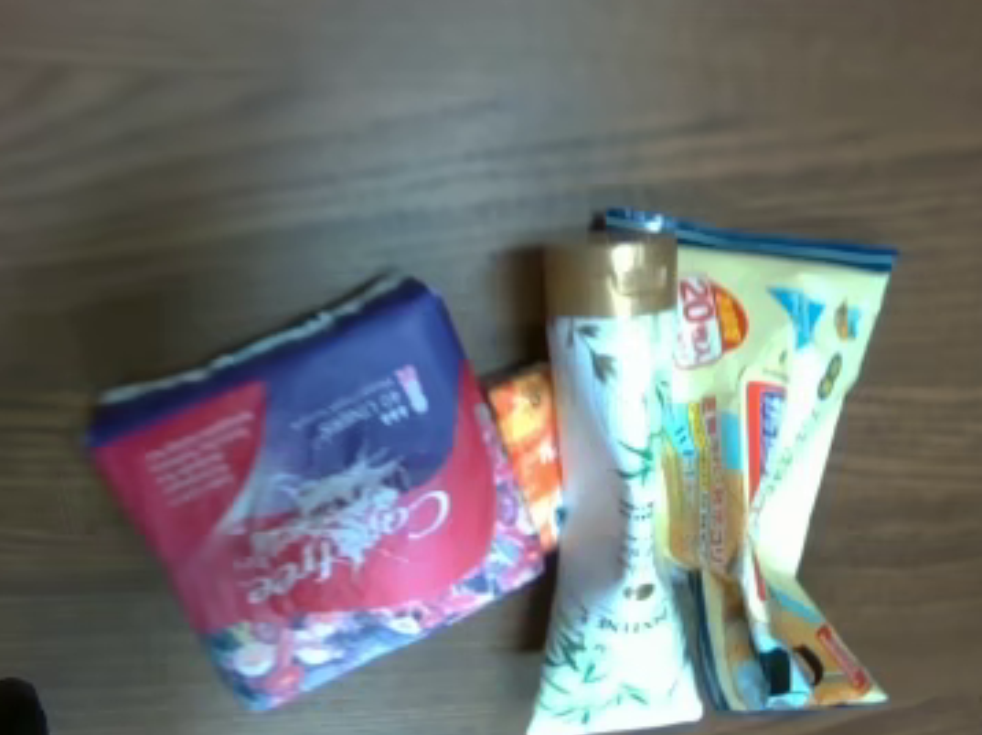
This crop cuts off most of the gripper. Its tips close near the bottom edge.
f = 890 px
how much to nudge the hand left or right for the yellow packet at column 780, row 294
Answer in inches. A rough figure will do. Right: 4 inches.
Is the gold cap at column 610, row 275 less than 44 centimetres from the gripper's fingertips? Yes.
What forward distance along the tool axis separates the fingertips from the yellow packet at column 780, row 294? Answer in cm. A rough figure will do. Approximately 28 centimetres.
